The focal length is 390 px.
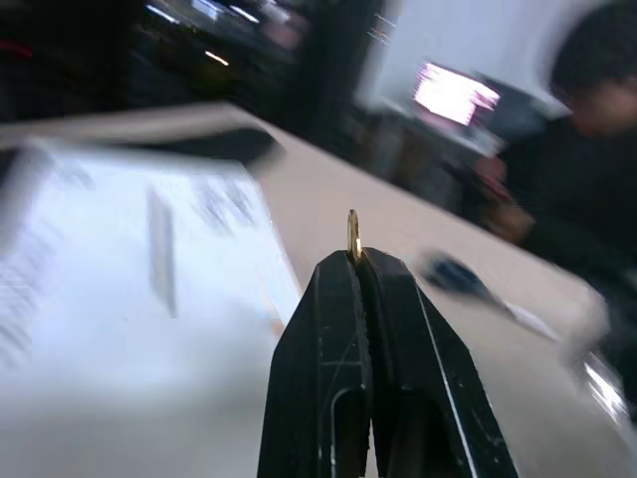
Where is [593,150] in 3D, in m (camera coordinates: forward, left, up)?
(0.839, -0.592, 0.191)

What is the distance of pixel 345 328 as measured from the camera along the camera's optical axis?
6.5cm

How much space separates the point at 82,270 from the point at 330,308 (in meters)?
0.135

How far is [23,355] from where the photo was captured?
124mm

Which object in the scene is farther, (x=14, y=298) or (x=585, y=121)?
(x=585, y=121)

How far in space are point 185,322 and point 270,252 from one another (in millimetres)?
68

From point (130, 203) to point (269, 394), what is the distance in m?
0.180

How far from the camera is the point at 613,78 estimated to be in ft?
2.725

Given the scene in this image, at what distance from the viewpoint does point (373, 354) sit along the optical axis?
0.068 meters

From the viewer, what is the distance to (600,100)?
84.9 cm

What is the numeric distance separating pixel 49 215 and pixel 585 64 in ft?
3.408

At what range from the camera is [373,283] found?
0.255ft

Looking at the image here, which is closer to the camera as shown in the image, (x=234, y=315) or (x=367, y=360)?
(x=367, y=360)

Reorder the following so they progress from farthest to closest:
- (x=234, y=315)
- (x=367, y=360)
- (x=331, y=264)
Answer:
1. (x=234, y=315)
2. (x=331, y=264)
3. (x=367, y=360)

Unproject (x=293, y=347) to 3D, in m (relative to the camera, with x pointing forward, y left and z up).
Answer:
(0.065, 0.004, -0.018)

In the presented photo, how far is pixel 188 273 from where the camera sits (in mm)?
179

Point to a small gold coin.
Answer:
(353, 229)

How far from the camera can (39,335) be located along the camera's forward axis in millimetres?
131
